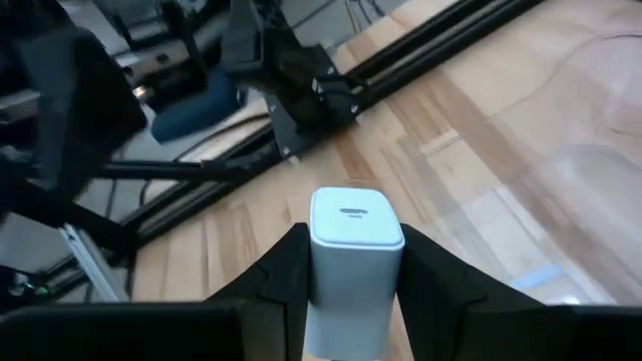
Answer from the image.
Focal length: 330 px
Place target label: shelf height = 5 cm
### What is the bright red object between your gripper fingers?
The object between your gripper fingers is white, not red.

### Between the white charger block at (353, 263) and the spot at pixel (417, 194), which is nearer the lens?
The white charger block at (353, 263).

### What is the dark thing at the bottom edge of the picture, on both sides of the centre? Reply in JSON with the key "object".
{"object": "gripper"}

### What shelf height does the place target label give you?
5 cm

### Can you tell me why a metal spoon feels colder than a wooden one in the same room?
Metal conducts heat away from your hand faster than wood does, so it feels colder even at the same temperature.

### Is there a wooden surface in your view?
Yes, there is.

